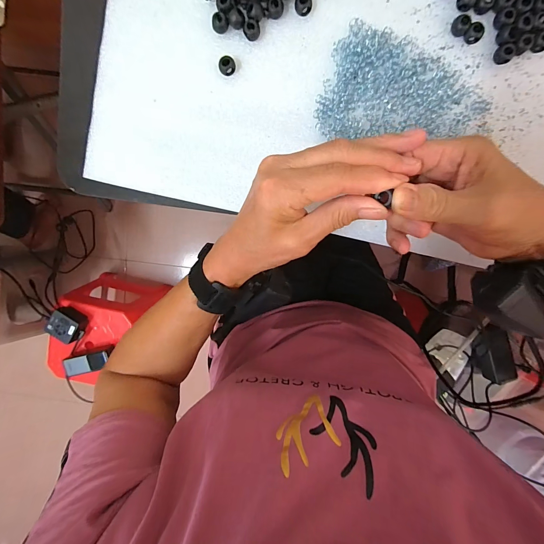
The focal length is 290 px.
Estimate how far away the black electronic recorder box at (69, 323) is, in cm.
81.0
